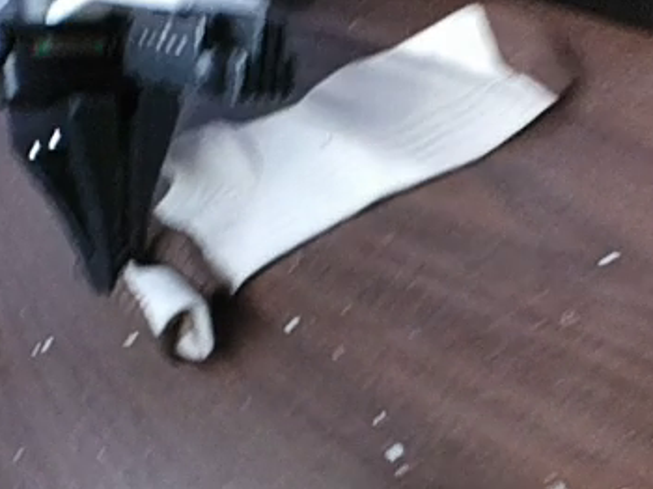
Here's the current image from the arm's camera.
Input: checking depth order, point (56, 264) or point (159, 420) nearer the camera?
Output: point (159, 420)
Input: What distance is there between point (159, 420) and point (155, 310)?
Output: 1.6 inches
Input: What is the distance between the camera and point (288, 140)?
Output: 10.4 inches
Input: Would point (596, 183) be more than 3 inches from the camera in this shot? (Y/N)
Output: Y
Input: Would you say point (155, 310) is behind point (400, 353), depth-wise, from the camera's view? (Y/N)
Output: Y
Input: What's the range from the camera to point (228, 445)?
Output: 7.7 inches
Input: Give an estimate of the distance between point (400, 353) and point (56, 264).
Output: 7.0 inches
Input: In three-dimensional space, how far apart are point (228, 445) and point (288, 140)?
Output: 5.0 inches
